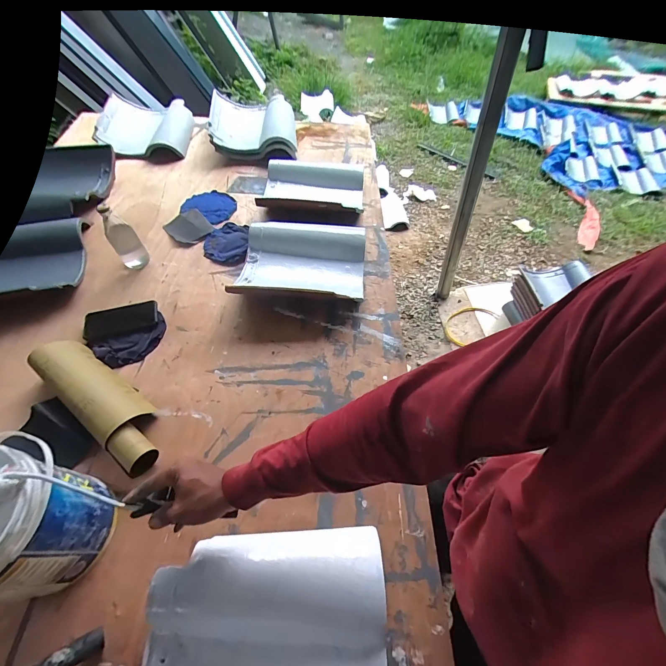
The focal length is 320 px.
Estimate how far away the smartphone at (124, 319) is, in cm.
75.6
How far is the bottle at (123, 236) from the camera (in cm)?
82.1
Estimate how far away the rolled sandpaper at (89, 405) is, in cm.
62.5
